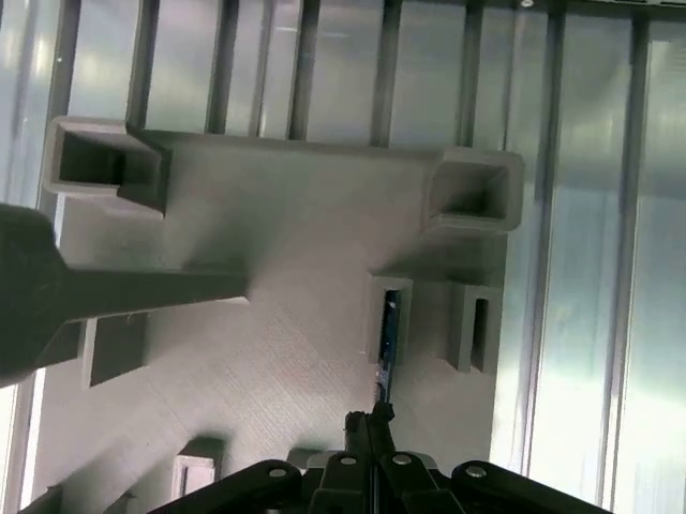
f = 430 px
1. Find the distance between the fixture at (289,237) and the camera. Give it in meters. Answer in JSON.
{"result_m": 0.196}
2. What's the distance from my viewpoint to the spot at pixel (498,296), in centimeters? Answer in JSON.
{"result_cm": 16.8}
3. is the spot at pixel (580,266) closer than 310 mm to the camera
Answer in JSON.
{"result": true}
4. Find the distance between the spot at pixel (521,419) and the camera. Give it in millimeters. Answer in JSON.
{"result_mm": 195}
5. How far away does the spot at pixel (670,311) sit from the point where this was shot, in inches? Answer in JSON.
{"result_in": 7.6}
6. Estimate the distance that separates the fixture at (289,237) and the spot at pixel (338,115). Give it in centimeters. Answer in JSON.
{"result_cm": 6.3}
